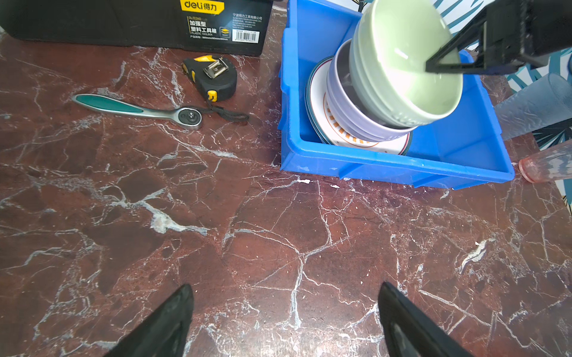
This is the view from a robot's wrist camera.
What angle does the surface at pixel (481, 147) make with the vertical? 0 degrees
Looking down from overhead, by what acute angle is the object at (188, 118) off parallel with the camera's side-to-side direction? 4 degrees
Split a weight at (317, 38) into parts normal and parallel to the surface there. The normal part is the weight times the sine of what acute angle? 1 degree
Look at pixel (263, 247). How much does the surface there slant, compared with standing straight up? 90 degrees
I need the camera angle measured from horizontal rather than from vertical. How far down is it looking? 66 degrees
